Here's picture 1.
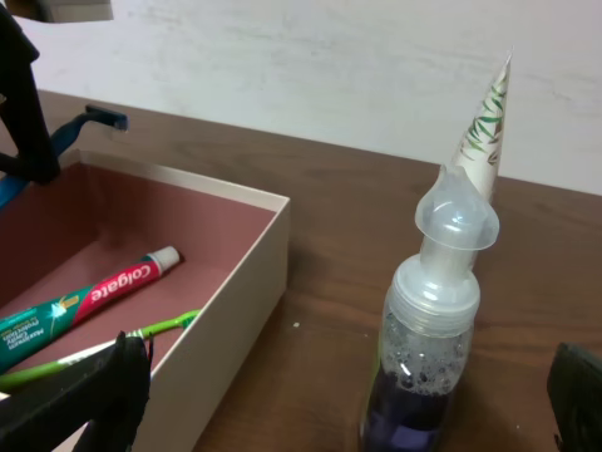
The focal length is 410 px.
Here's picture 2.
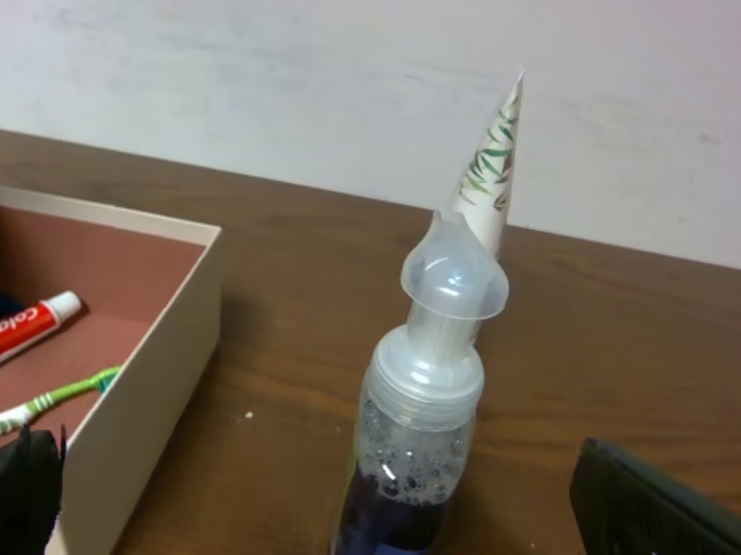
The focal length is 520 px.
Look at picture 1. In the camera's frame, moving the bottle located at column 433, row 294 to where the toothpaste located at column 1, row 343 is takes 10.3 inches left, 1.9 inches down and 3.7 inches forward.
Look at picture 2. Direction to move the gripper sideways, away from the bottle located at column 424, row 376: left.
